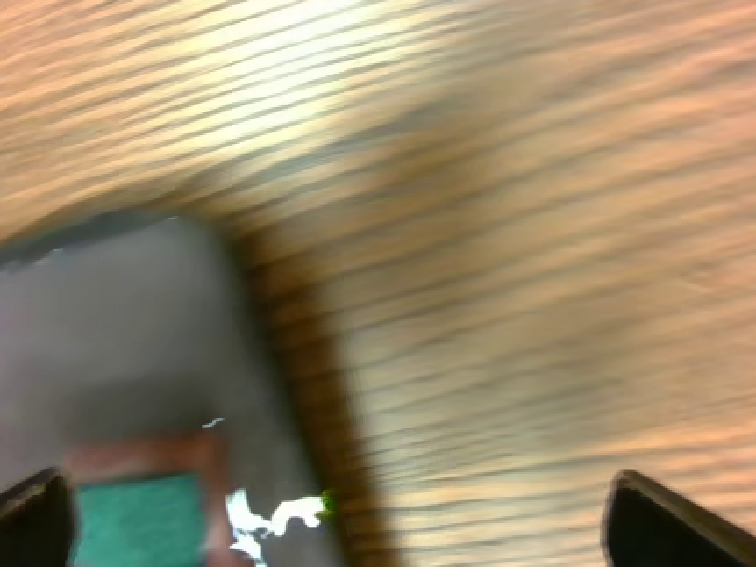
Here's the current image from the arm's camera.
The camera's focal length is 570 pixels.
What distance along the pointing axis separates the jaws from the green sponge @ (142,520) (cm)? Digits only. 7.6
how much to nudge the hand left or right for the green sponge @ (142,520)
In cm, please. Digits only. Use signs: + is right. -6.9
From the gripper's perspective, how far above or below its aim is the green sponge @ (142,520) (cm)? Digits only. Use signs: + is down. +8.5
